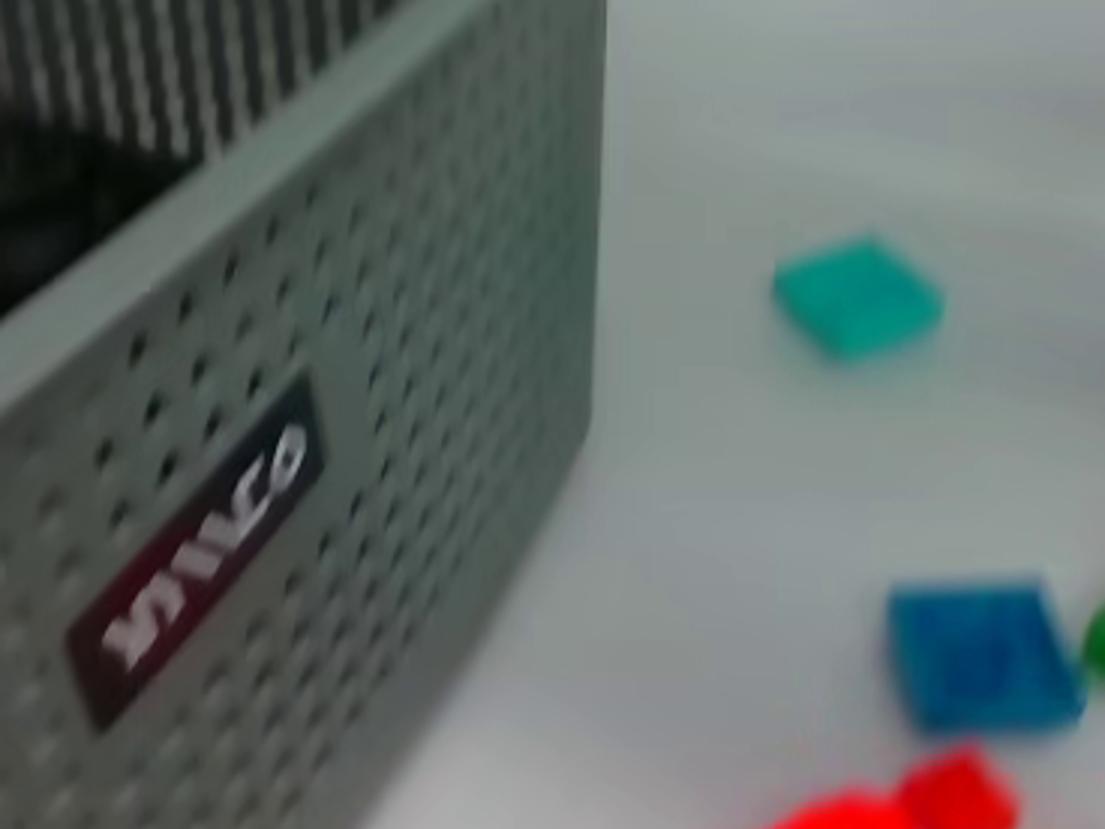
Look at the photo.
Measured against the blue square block at (980, 662), does the grey storage bin at (265, 446) sit left or right in the frame?
Answer:
left
Is the blue square block at (980, 662) narrow enough to be grasped by fingers that can open only to 5.8 cm?
Answer:
yes
To get the grey storage bin at (265, 446) to the blue square block at (980, 662), which way does it have to go in the frame: down or up?
Answer:
down
